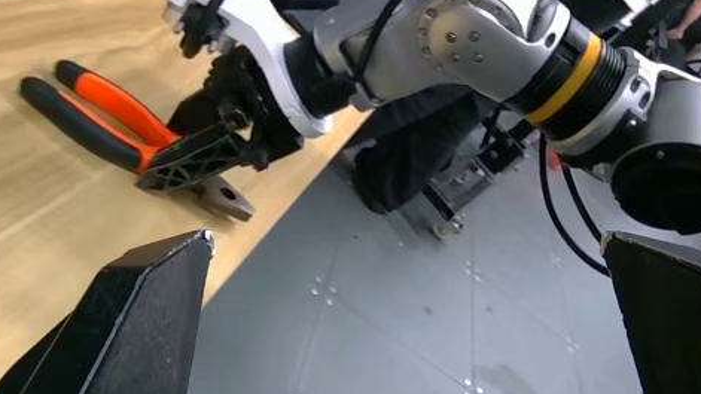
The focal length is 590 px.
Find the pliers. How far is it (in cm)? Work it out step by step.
Pixel: (158, 153)
Endpoints: (21, 80), (236, 190)
Apparent size = √((236 - 21)² + (190 - 80)²) = 242 px
True size ≈ 13.8 cm
Depth = focal length · true size / apparent size = 590 · 13.8 / 242 = 33.6 cm
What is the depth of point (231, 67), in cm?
33.6
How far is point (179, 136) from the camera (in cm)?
36.9
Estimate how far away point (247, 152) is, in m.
0.340
